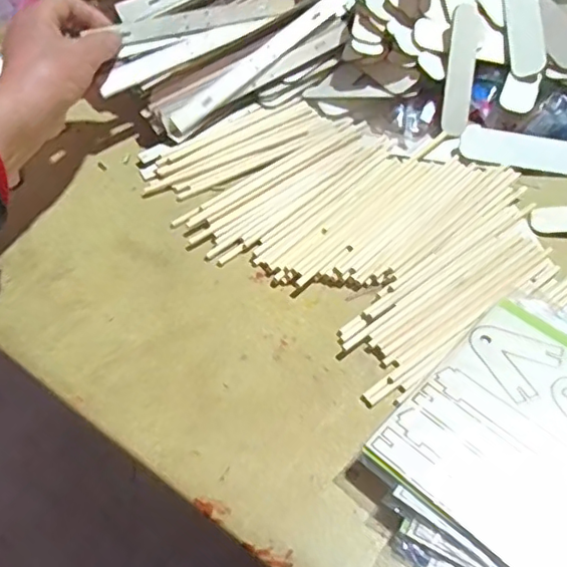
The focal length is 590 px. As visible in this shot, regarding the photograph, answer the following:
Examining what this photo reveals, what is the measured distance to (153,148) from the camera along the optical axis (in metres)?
0.51

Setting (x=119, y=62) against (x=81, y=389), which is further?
(x=119, y=62)

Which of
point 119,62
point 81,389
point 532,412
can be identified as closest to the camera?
point 532,412

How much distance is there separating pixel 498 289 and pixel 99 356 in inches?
10.83

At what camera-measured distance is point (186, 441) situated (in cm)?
35.5

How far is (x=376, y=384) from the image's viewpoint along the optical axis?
1.210 ft

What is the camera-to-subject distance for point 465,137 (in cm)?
48.4

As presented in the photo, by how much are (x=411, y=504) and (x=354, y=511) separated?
0.04 meters

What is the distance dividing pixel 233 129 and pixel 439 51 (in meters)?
0.19

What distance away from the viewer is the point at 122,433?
0.36m

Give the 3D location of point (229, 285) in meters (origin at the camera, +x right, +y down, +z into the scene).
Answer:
(-0.039, 0.002, 0.428)

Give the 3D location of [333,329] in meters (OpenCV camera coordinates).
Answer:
(0.034, 0.032, 0.400)

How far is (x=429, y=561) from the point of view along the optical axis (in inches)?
11.53

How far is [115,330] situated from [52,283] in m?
0.07

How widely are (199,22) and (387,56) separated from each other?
166 millimetres

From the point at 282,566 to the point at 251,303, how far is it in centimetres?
17.7

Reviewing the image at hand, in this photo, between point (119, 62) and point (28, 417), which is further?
point (28, 417)

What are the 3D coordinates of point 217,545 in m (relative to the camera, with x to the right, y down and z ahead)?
(-0.109, 0.431, 0.952)

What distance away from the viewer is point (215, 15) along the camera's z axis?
1.706ft

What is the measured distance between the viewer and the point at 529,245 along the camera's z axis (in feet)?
1.40

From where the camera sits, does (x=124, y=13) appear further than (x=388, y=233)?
Yes

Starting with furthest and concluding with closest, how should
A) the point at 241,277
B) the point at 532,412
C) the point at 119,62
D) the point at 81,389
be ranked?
the point at 119,62
the point at 241,277
the point at 81,389
the point at 532,412

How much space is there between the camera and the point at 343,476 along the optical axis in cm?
33.6
